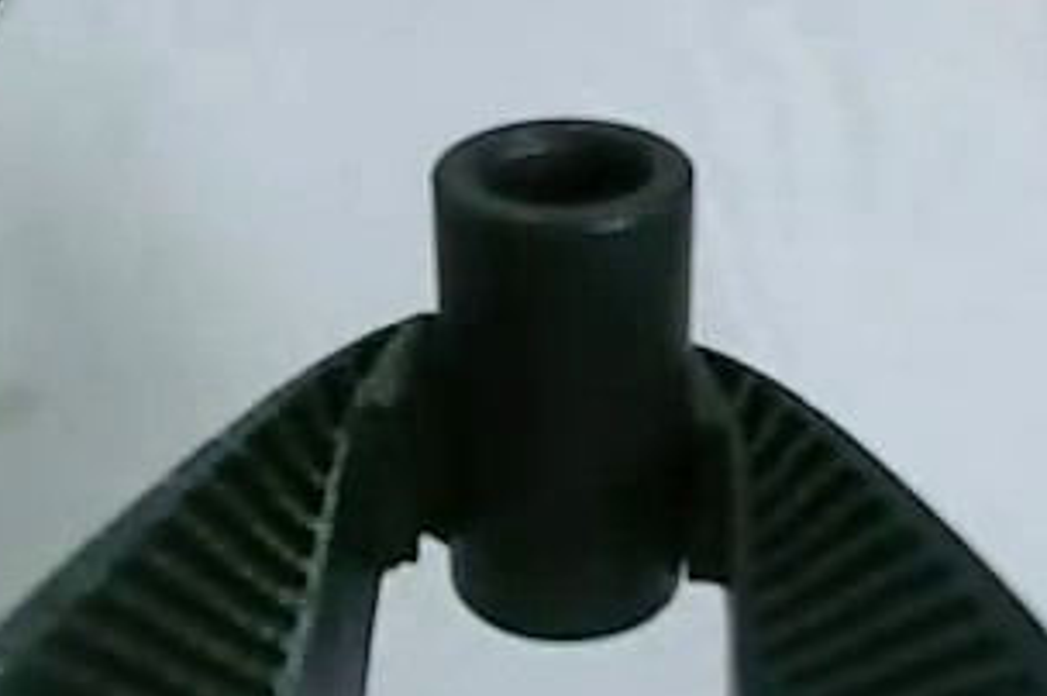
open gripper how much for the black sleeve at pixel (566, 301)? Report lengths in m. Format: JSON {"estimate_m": 0.023}
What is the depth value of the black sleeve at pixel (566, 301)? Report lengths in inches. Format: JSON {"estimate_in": 4.7}
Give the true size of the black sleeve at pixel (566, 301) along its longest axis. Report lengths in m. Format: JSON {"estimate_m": 0.044}
